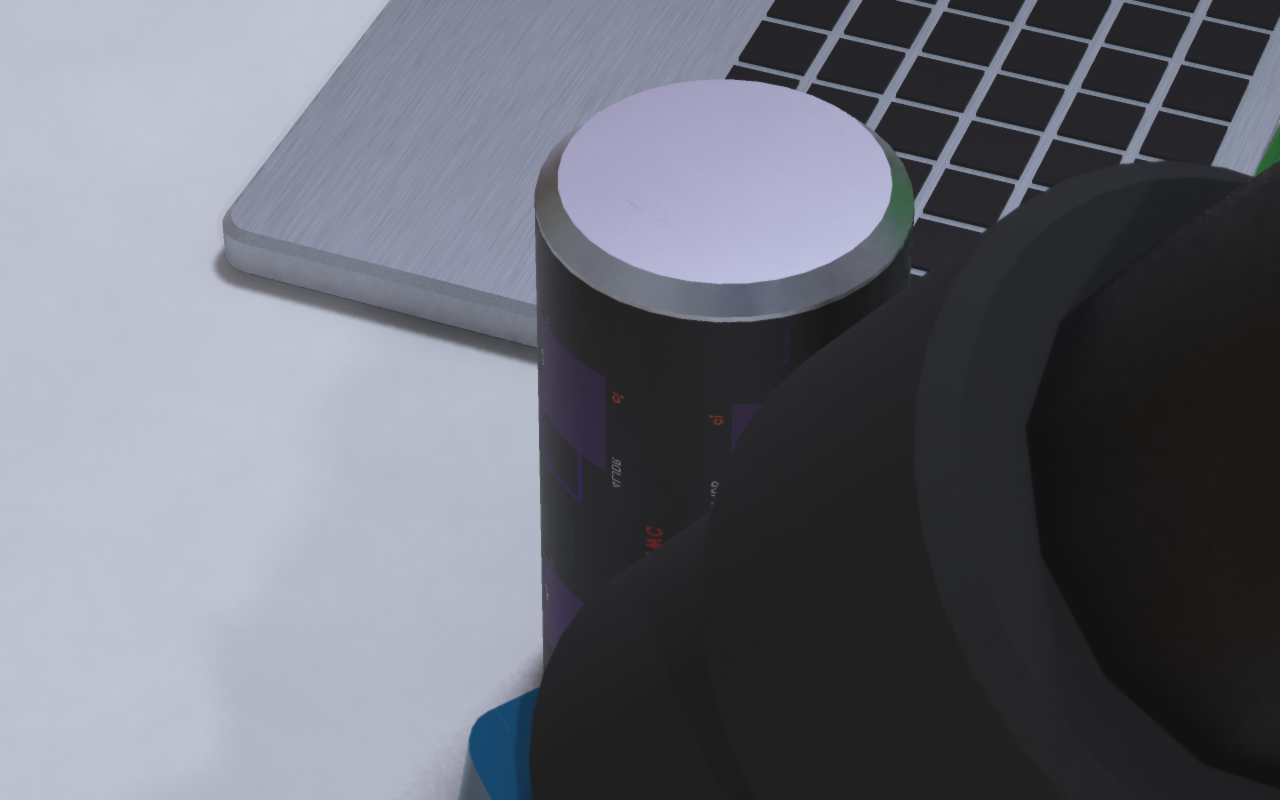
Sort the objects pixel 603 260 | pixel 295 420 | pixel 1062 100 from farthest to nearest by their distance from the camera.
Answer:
pixel 1062 100 > pixel 295 420 > pixel 603 260

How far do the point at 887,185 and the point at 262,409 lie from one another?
190 millimetres

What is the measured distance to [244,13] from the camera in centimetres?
90.8

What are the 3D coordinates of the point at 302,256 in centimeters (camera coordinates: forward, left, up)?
(82.1, 7.3, 3.1)

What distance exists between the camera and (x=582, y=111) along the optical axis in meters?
0.858

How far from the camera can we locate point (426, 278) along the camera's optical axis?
81.4 cm

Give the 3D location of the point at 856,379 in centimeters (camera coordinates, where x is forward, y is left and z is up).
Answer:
(35.8, -2.0, 0.2)

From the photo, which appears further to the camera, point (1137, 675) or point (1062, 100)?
point (1062, 100)

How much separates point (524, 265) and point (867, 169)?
0.168 meters

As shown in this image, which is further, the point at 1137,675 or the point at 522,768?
the point at 522,768

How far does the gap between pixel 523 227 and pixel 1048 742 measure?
0.500 meters

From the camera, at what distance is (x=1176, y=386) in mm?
323

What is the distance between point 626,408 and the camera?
0.657 metres

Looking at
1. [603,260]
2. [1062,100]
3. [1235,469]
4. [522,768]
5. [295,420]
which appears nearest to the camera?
[1235,469]

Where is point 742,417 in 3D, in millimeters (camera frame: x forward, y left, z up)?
(652, -18, -3)

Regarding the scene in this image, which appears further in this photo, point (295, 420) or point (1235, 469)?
point (295, 420)

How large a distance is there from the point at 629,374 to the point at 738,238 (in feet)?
0.098

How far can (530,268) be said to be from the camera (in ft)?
2.677

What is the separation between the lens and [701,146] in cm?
66.7

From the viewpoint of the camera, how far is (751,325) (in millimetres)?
639

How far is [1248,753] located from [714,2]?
570mm

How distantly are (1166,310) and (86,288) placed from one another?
0.528 m

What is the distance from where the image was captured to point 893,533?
13.48 inches
